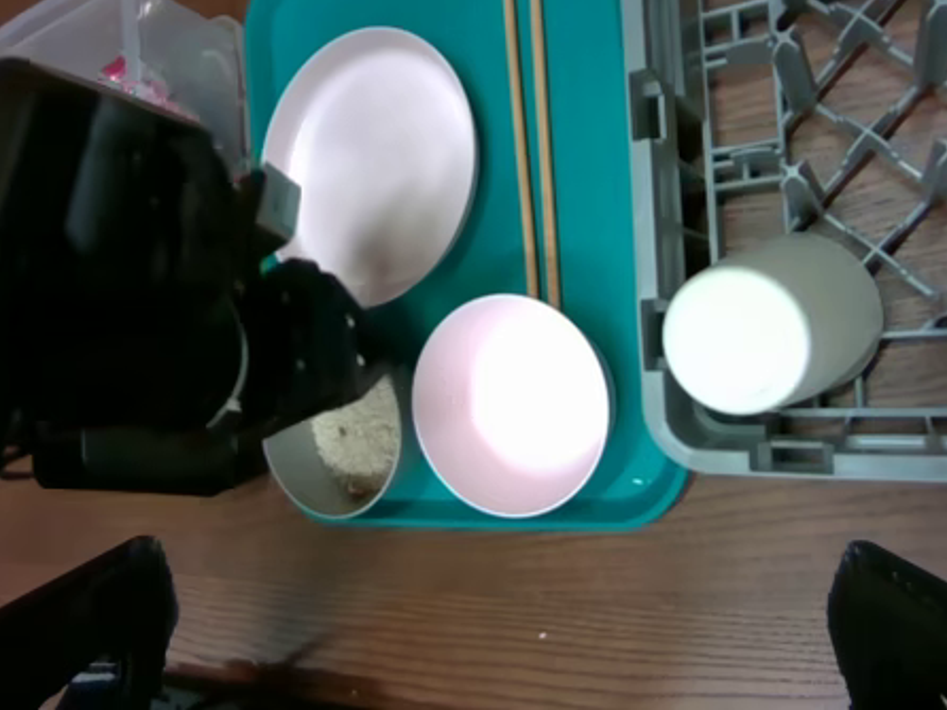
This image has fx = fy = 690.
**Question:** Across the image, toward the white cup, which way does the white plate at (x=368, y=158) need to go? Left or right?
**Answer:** right

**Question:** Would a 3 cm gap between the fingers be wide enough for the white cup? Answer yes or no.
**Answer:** no

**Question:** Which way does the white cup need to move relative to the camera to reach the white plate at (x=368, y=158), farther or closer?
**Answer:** farther

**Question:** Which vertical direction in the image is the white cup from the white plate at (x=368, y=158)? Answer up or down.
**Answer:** down

